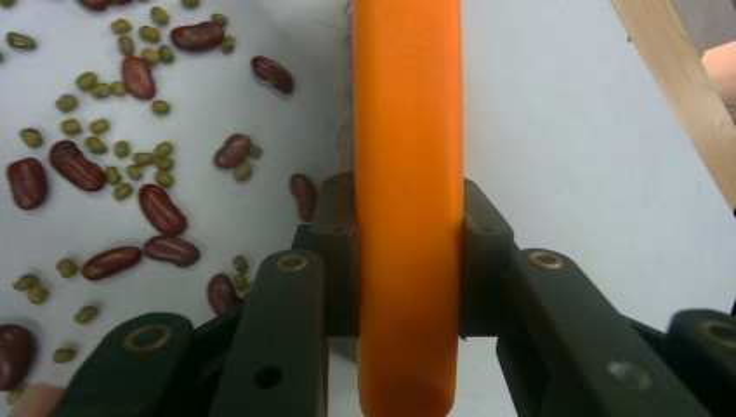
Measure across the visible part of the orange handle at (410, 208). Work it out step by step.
Real span ≈ 1.9 cm
Opposite edges: (356, 208), (462, 208)
Apparent span = 462 - 356 = 106 px
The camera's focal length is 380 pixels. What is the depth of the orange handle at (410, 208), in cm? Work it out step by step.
Depth = focal length × real span / apparent span = 380 × 1.9 / 106 = 6.8 cm
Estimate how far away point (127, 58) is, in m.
0.112
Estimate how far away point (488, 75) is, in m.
0.176
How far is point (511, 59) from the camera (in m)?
0.183
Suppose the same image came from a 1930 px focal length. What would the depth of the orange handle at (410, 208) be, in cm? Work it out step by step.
Depth = focal length × real span / apparent span = 1930 × 1.9 / 106 = 34.6 cm
